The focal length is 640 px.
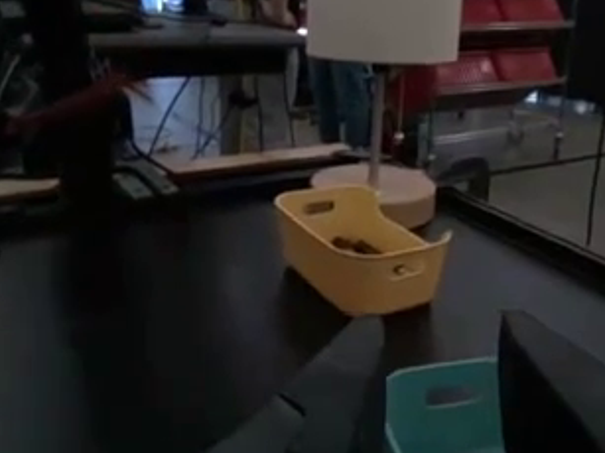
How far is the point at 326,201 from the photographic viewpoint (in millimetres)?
604

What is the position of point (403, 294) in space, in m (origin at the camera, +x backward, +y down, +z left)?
(-0.496, 0.053, -0.079)

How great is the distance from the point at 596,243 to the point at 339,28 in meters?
2.481

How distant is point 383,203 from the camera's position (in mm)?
656

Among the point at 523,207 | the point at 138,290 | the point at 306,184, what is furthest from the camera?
the point at 523,207

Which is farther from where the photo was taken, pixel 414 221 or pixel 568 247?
pixel 414 221

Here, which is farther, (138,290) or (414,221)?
(414,221)

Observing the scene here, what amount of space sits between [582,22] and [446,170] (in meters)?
3.514

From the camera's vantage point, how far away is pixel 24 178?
77.3cm

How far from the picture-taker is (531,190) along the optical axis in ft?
11.186

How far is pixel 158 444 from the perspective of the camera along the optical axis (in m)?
0.367

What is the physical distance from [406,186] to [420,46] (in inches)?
6.13

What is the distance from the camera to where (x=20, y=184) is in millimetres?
736

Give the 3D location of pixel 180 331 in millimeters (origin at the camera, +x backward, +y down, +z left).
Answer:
(-481, 77, 88)

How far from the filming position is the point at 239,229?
26.41 inches

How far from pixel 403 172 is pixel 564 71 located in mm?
3616

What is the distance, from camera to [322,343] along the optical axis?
0.467 meters

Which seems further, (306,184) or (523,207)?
(523,207)

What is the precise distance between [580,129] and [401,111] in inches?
56.69

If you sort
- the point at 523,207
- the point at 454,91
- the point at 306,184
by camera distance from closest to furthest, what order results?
the point at 306,184 → the point at 523,207 → the point at 454,91

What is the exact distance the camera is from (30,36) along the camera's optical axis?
537 mm

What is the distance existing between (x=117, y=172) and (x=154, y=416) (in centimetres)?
38.2

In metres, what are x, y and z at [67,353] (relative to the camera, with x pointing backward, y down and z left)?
(-0.453, 0.086, 0.157)
